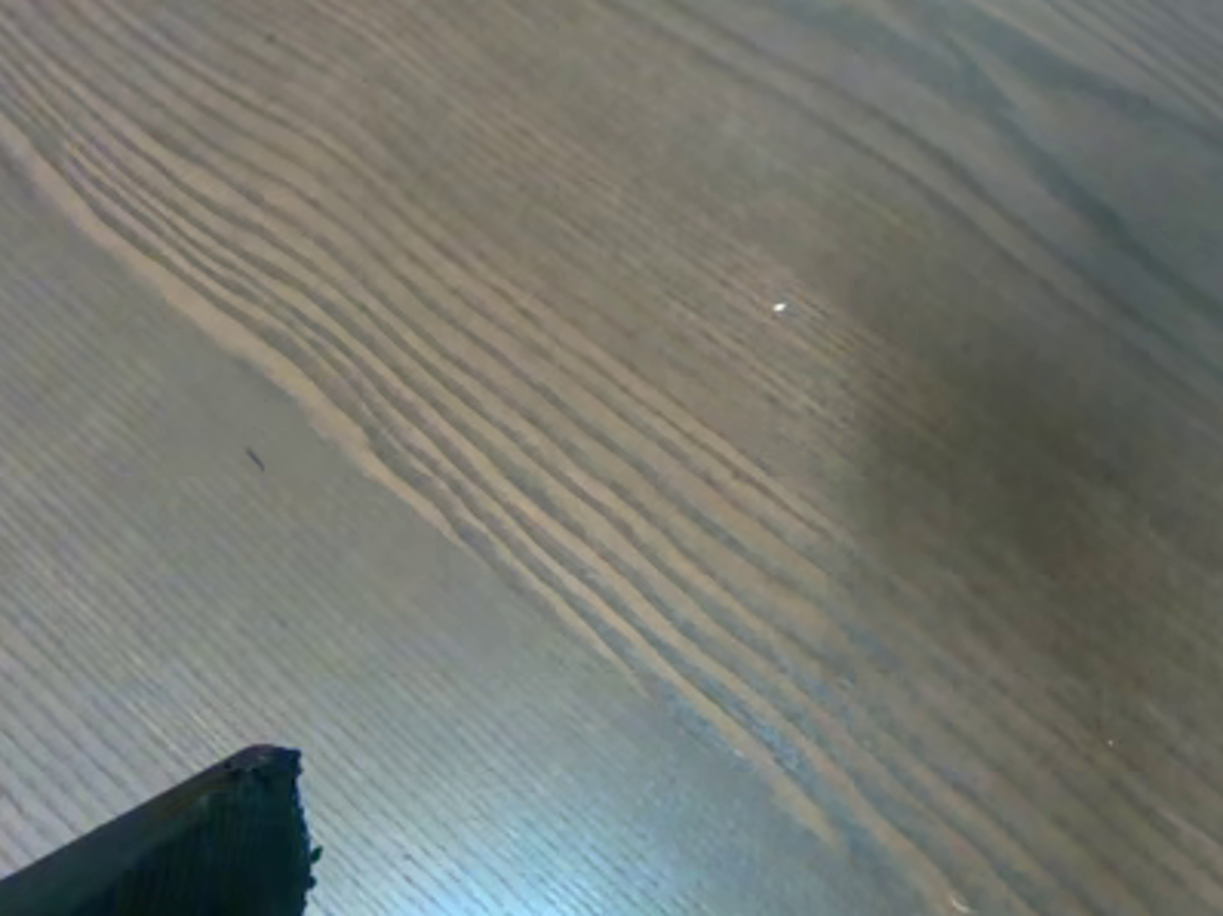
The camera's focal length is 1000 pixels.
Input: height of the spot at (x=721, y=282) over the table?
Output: It's 0.0 centimetres up.
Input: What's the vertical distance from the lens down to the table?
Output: The camera is at 32.4 centimetres.
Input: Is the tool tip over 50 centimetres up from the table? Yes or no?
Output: No
